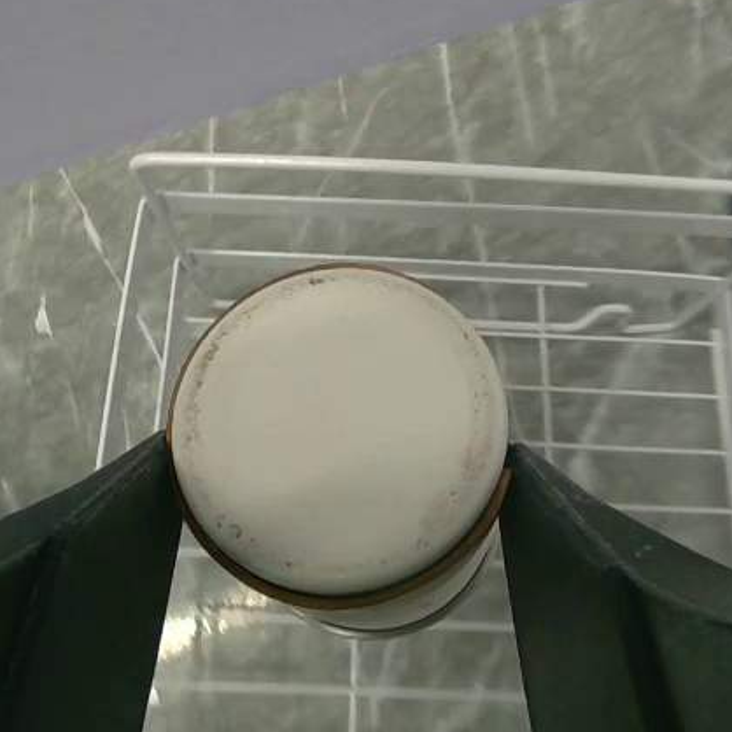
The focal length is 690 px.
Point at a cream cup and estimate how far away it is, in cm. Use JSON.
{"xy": [337, 429], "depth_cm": 13.1}
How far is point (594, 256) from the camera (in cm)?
38.2
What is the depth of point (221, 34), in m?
0.361
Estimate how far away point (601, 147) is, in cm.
40.3
